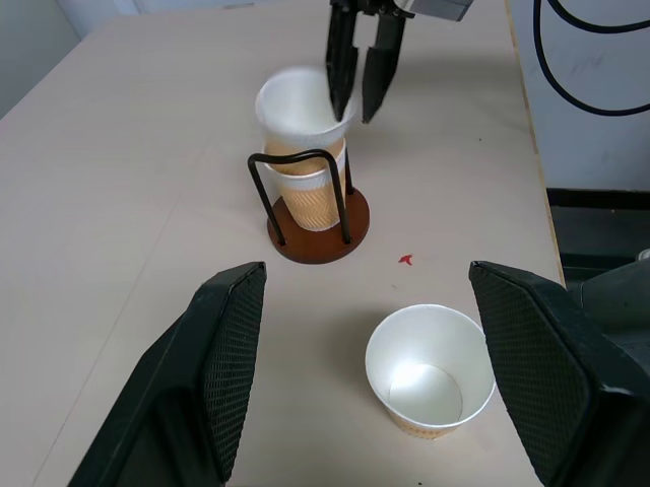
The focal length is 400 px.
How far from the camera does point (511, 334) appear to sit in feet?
0.27

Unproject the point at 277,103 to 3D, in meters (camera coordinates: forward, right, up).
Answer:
(0.324, -0.038, 0.113)

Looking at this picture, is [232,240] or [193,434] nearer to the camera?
[193,434]

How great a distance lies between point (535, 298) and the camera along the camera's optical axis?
7.2 cm

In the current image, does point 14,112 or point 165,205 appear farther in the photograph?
point 14,112

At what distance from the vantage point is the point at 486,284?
93mm

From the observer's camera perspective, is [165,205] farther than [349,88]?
Yes

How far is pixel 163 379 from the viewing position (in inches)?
2.37

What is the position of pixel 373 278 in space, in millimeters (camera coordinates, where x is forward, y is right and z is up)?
(365, 44, -32)

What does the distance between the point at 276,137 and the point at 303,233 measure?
11.7 cm

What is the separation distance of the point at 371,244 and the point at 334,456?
0.19 m

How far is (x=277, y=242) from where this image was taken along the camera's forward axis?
396mm

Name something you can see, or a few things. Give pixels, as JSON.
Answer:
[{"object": "wire cup holder", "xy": [350, 219]}]

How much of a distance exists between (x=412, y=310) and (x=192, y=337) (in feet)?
0.77

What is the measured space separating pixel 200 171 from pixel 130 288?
0.17 metres

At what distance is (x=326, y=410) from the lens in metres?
0.30

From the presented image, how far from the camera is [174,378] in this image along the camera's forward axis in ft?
0.20

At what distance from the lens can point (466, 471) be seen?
0.886 feet
